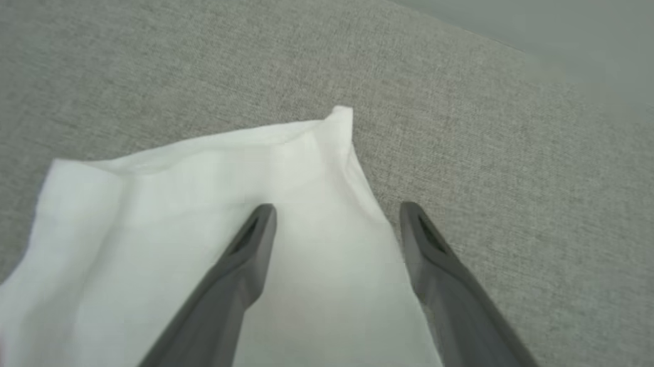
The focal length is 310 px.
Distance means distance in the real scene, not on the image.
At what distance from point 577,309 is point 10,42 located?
0.918 ft

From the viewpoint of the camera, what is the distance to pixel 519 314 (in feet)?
0.436

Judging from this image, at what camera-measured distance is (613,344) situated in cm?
13.7

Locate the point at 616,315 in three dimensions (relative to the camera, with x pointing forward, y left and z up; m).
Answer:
(0.142, -0.137, -0.062)

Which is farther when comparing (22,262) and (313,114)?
(313,114)

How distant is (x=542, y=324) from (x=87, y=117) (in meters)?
0.212

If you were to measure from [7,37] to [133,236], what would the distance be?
0.364ft

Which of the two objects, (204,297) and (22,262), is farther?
(22,262)

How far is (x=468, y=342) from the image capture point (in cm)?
6.4

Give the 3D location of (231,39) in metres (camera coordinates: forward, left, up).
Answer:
(0.150, 0.046, 0.070)

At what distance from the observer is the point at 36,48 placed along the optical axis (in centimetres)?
12.9

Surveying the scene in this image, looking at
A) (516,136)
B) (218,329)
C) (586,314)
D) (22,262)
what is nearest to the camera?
(218,329)

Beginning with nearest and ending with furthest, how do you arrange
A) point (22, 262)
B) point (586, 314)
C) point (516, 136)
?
point (22, 262), point (586, 314), point (516, 136)

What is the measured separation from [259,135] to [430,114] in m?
0.086

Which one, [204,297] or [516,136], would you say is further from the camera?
[516,136]

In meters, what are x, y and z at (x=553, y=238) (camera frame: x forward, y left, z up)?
(0.148, -0.109, -0.026)

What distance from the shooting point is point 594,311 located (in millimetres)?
140

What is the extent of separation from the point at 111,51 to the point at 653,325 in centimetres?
28.6

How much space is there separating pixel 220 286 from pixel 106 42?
13.2cm

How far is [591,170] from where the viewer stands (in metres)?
0.166

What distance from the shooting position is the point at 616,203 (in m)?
0.163

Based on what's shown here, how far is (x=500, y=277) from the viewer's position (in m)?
0.136

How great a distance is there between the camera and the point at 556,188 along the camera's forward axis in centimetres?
15.8
